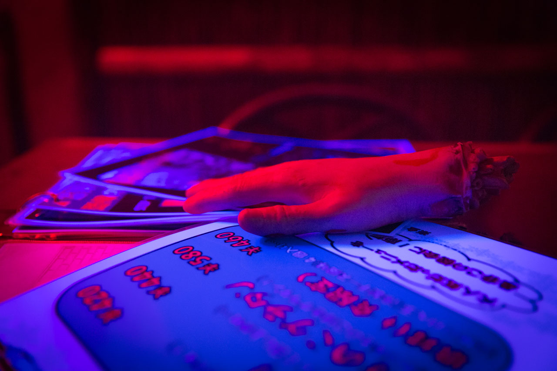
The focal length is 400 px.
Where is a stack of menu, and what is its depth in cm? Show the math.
Pixel: (164, 180)
Endpoints: (8, 222), (407, 141)
Span in the image = √((407 − 8)² + (222 − 141)²) = 407 px
Physical span ≈ 34.3 cm
Depth = focal length × physical span ÷ span in the image = 400 × 34.3 ÷ 407 = 33.7 cm
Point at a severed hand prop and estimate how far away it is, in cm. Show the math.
Pixel: (356, 192)
Endpoints: (184, 208), (515, 170)
Span in the image = √((515 − 184)² + (208 − 170)²) = 333 px
Physical span ≈ 22.1 cm
Depth = focal length × physical span ÷ span in the image = 400 × 22.1 ÷ 333 = 26.5 cm
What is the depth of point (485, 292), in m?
0.19
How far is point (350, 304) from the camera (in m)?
0.18
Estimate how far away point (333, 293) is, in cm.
18.9
